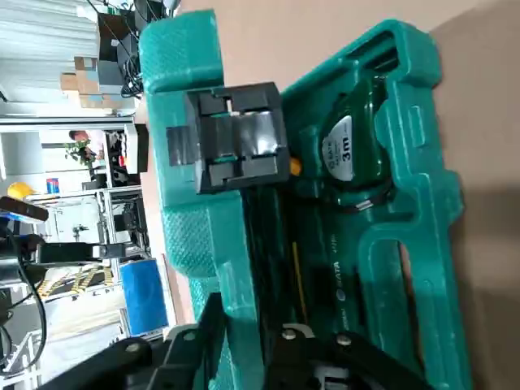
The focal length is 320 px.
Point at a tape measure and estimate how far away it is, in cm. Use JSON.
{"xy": [348, 155], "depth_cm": 20.9}
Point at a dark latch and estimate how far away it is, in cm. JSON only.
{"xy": [237, 136], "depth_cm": 13.2}
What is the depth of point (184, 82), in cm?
14.2
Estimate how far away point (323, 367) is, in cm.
9.8
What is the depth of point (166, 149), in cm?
14.0
